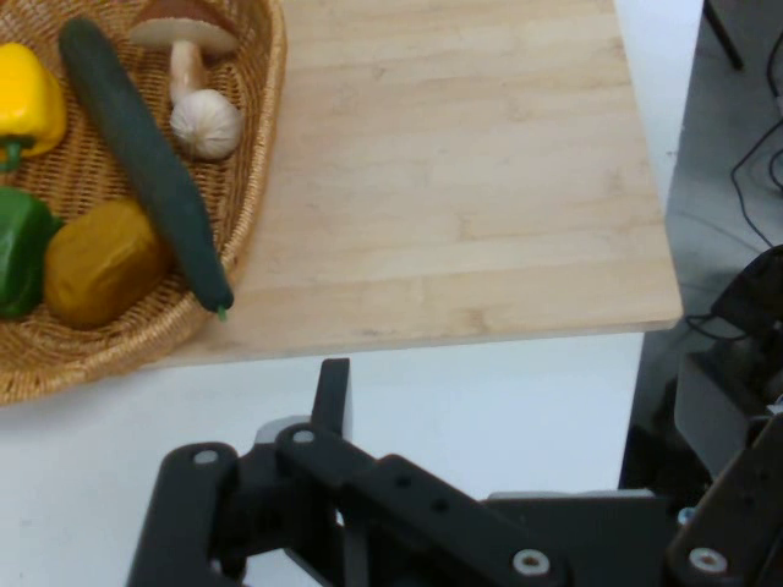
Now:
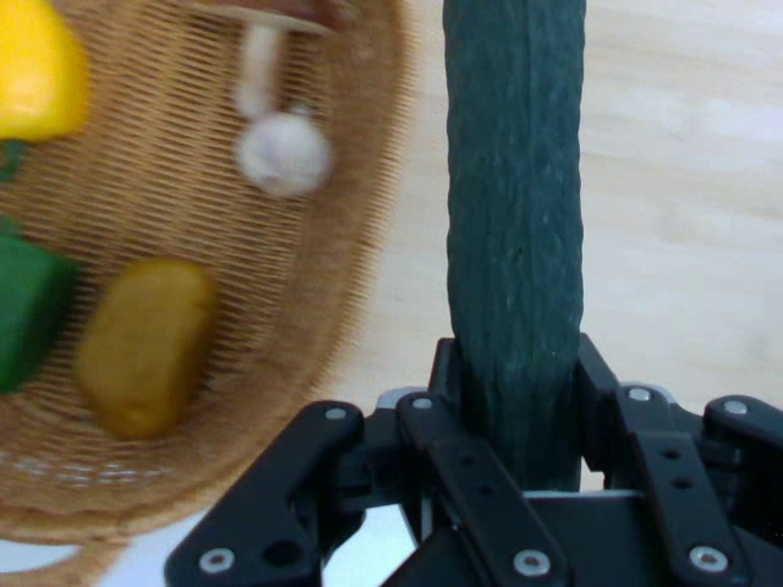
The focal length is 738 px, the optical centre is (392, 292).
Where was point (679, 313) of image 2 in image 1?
[536, 169]
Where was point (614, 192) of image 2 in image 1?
[465, 100]
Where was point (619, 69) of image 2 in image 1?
[452, 23]
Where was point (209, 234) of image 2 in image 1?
hidden
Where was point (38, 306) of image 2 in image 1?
[28, 227]
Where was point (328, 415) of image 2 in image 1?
on the gripper
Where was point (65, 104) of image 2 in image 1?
[43, 110]
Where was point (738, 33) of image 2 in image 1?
out of view
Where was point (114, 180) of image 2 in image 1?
[91, 174]
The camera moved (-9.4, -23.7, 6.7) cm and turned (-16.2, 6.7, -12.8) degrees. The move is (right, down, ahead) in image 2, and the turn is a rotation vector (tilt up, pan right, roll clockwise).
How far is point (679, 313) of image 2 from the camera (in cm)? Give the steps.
Same point in image 1: (536, 169)
Lens distortion: small
With the camera's turn undone = (536, 169) rotated by (16.2, -6.7, 12.8) degrees = (506, -27)
Shift in y = -27 - 313 = -340 px
Pixels from centre = -27 - 292 = -319 px
Depth = (focal length * move down - pixels from centre * move ahead) / shift = (738 * (-23.7) - (-319) * 6.7) / (-340) = (-17490.6 - (-2137.3)) / (-340) = -15353.3 / (-340) = 45.2 cm
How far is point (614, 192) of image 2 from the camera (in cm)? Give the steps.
Same point in image 1: (465, 100)
Lens distortion: small
With the camera's turn undone = (465, 100) rotated by (16.2, -6.7, 12.8) degrees = (453, -128)
Shift in y = -128 - 192 = -320 px
Pixels from centre = -128 - 292 = -420 px
Depth = (focal length * move down - pixels from centre * move ahead) / shift = (738 * (-23.7) - (-420) * 6.7) / (-320) = (-17490.6 - (-2814)) / (-320) = -14676.6 / (-320) = 45.9 cm
